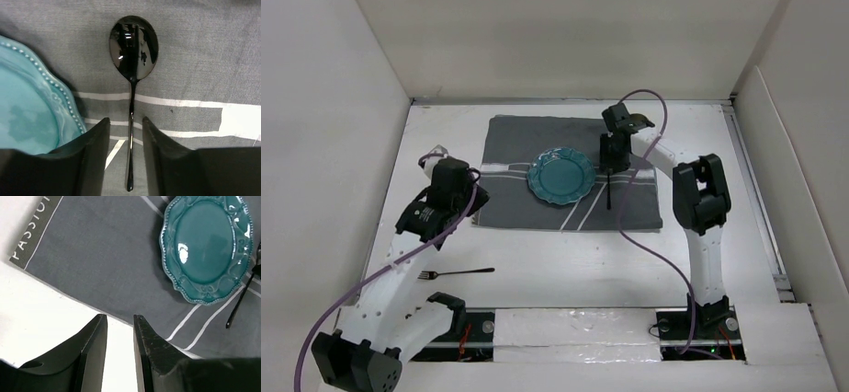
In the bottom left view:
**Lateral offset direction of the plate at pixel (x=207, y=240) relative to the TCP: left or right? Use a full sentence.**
The lateral correction needed for the plate at pixel (x=207, y=240) is to the right.

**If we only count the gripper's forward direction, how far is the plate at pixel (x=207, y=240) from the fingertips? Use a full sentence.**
Along the gripper's pointing direction, the plate at pixel (x=207, y=240) lies ahead of the fingertips by 9.5 inches.

